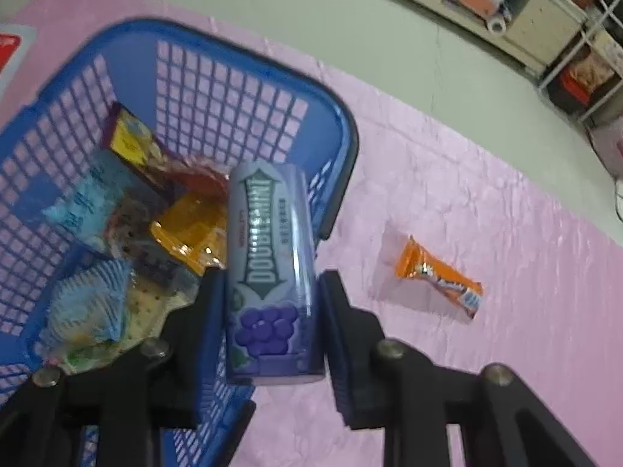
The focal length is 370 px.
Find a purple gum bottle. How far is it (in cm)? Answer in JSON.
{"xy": [270, 269], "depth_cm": 10.3}
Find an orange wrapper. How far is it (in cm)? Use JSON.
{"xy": [441, 284], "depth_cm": 27.0}
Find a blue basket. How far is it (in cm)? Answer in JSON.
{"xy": [174, 113], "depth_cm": 25.7}
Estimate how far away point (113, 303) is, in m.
0.197
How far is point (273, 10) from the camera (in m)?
1.065
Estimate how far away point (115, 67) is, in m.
0.214
